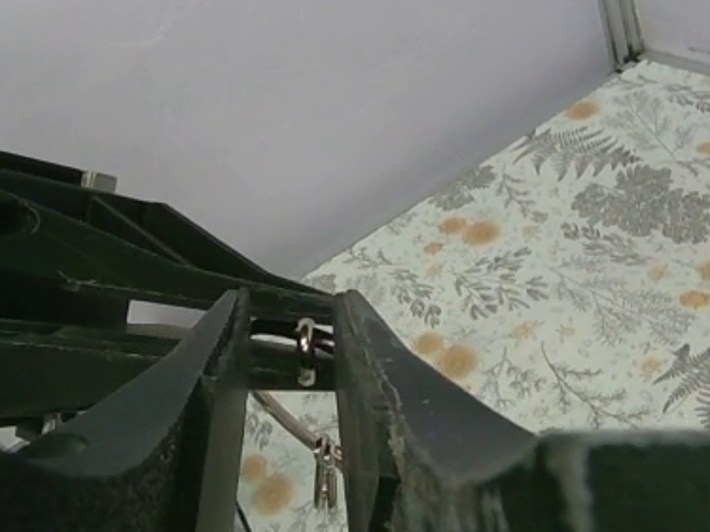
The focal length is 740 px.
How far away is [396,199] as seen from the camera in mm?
980

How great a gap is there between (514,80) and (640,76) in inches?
6.07

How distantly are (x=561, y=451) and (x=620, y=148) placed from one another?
874 millimetres

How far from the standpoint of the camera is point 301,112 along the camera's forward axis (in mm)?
868

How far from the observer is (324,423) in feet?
2.299

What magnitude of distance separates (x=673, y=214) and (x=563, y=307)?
0.151m

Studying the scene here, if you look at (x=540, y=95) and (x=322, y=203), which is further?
(x=540, y=95)

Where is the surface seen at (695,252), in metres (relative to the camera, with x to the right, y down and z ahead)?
(0.308, -0.013, 0.696)

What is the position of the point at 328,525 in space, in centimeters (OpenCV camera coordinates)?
(-2.3, 21.0, 61.8)

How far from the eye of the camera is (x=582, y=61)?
1.011 m

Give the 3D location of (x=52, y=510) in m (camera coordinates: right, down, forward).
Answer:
(-0.015, 0.012, 0.036)

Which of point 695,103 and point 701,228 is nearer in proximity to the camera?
point 701,228

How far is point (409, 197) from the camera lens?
0.988 metres

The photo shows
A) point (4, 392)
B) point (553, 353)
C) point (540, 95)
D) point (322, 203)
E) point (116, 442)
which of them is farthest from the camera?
point (540, 95)

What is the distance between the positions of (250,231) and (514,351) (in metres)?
0.371

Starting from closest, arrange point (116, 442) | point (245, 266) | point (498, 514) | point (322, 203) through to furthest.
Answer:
point (498, 514) < point (116, 442) < point (245, 266) < point (322, 203)

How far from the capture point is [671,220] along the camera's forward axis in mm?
736

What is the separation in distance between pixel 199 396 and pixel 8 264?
8.1 cm

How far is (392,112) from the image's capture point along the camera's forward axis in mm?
921

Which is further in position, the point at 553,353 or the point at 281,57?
the point at 281,57

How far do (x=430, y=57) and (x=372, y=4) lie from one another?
10.7 cm

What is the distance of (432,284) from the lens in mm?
790

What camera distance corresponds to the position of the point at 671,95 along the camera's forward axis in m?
0.888
